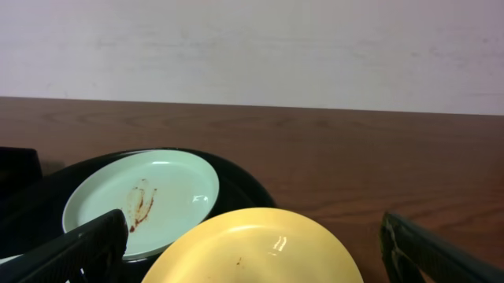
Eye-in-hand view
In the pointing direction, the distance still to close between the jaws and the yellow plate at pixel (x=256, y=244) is 12 centimetres.
